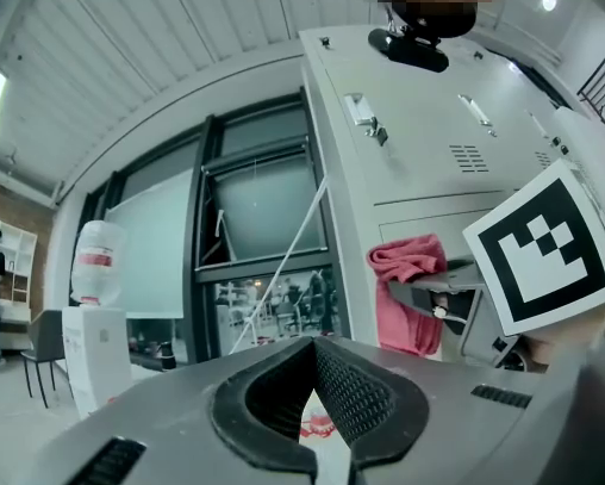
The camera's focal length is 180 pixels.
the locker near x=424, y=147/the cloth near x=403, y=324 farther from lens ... locker
